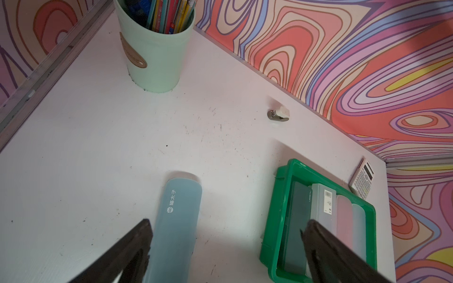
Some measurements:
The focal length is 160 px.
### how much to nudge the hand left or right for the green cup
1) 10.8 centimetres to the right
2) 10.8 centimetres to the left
2

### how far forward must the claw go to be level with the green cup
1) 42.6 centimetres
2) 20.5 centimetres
2

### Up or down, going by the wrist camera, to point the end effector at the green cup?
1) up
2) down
1

